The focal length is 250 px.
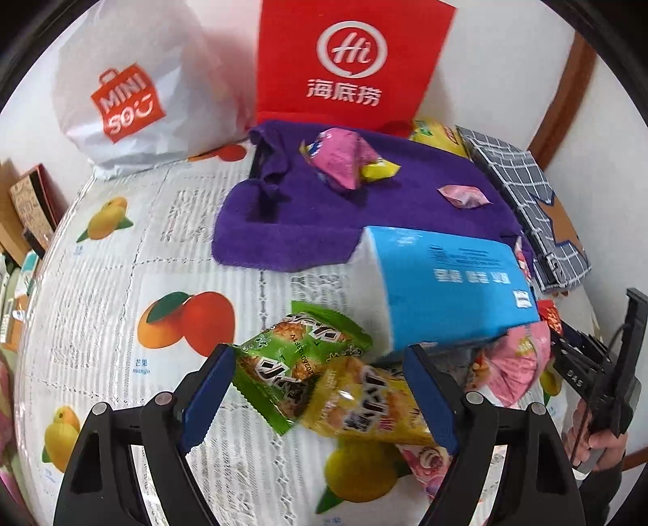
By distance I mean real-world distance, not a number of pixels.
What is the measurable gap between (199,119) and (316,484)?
14.75 inches

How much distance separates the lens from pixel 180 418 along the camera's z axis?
61 millimetres

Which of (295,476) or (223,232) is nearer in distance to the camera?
(295,476)

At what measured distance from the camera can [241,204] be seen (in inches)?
7.27

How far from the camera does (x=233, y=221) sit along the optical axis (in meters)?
0.178

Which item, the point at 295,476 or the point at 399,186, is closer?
the point at 295,476

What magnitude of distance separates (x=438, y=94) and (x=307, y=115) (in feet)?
0.971

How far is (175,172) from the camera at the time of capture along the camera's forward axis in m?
0.254

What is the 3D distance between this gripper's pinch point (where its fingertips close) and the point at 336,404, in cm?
3.3

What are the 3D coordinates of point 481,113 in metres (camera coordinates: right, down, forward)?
(0.361, -0.374, 0.370)

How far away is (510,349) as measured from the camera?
0.117 meters

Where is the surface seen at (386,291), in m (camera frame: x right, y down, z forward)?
(0.038, 0.006, 0.138)

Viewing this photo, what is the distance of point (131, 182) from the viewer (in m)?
0.239

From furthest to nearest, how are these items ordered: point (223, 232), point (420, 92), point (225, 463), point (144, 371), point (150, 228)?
point (420, 92), point (150, 228), point (223, 232), point (144, 371), point (225, 463)

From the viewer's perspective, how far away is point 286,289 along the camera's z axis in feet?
0.637

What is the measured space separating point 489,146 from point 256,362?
53.0cm

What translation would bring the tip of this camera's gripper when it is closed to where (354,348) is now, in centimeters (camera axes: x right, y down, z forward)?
(1.9, 0.2, 0.1)

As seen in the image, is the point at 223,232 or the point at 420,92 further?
the point at 420,92

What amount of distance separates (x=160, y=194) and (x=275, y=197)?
0.466ft

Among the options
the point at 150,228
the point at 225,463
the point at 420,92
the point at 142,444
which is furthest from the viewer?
the point at 420,92

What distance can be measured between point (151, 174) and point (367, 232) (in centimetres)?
28.5

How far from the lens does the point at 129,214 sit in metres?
0.211

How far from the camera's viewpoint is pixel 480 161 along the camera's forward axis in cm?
31.3

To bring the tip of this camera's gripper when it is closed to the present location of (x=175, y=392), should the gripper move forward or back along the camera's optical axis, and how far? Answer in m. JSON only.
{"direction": "back", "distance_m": 0.060}

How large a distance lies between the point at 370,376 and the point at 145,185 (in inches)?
12.48

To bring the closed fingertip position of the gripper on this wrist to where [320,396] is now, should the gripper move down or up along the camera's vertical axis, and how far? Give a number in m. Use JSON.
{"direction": "down", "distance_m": 0.024}

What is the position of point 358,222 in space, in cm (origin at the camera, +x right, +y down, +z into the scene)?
(3.9, -5.8, 24.2)
